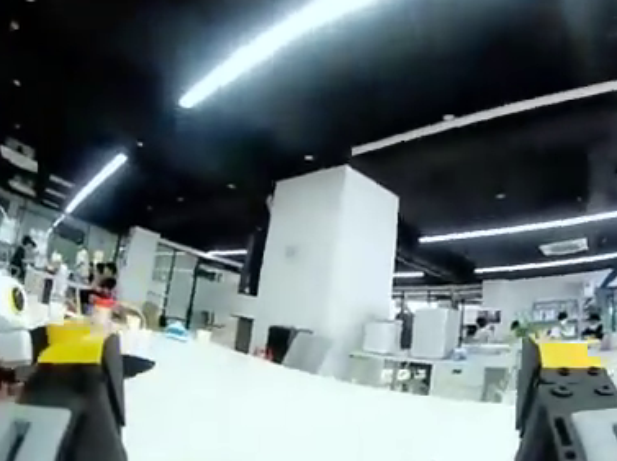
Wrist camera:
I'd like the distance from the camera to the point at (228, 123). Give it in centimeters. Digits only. 318.9
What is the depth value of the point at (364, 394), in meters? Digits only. 1.016
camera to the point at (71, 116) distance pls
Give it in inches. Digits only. 132.0
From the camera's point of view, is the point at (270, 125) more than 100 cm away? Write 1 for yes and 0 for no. 1
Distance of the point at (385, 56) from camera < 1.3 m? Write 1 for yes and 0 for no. 0
